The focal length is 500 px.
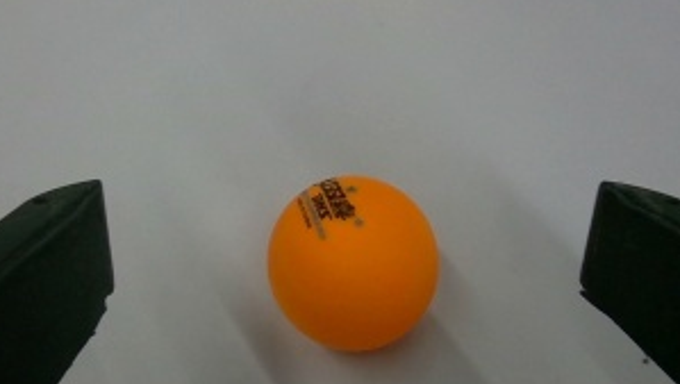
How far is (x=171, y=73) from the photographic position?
0.535 feet

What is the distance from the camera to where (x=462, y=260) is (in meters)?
0.14

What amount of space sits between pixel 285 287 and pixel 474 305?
56 millimetres

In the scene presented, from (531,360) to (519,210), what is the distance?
1.67 inches

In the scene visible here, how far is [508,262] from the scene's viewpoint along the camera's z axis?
14.2 cm

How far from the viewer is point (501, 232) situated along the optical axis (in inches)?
5.74

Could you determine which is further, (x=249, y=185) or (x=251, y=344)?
(x=249, y=185)

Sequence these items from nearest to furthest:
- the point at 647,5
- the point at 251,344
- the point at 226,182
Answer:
the point at 251,344 → the point at 226,182 → the point at 647,5

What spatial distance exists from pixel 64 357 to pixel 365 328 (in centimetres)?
5.7

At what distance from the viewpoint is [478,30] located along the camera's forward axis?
0.18 metres

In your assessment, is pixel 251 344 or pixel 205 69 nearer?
pixel 251 344

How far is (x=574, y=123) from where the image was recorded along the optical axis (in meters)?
0.17

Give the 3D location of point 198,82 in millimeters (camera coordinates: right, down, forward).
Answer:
(-48, -37, 162)

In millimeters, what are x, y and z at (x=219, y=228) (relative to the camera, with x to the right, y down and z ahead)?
(-34, 10, 139)

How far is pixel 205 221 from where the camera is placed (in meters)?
0.14

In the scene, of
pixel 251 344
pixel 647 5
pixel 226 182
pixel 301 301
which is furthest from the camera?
pixel 647 5

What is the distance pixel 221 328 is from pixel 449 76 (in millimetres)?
111

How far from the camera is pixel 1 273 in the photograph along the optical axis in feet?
0.18

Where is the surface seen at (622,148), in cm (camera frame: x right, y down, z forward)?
(9.0, -1.4, 16.3)

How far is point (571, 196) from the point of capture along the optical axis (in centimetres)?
15.4

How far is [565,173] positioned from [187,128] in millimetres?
119

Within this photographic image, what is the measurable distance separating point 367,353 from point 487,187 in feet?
0.20
